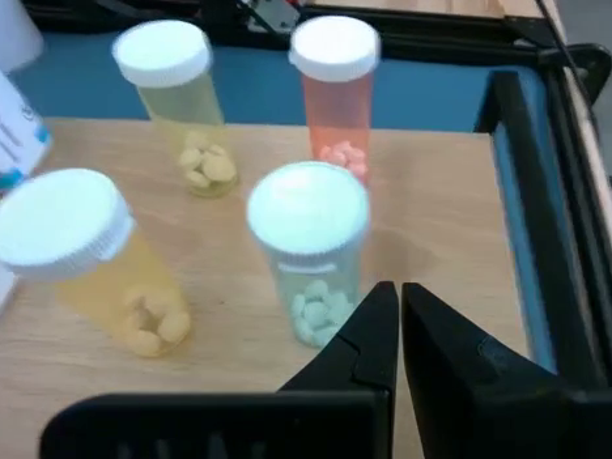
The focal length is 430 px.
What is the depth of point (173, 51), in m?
0.129
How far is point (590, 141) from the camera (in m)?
0.402
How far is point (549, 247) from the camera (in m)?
0.124
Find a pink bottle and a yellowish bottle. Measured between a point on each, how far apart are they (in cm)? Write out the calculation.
Pink bottle: at (335, 43), depth ≈ 13.0 cm
Yellowish bottle: at (62, 234), depth ≈ 9.1 cm
Offset across the image ≈ 8.1 cm
Depth offset = 13.0 - 9.1 = 3.9 cm
Distance = √(offset across the image² + depth offset²) = √(8.1² + 3.9²) = 9.0 cm
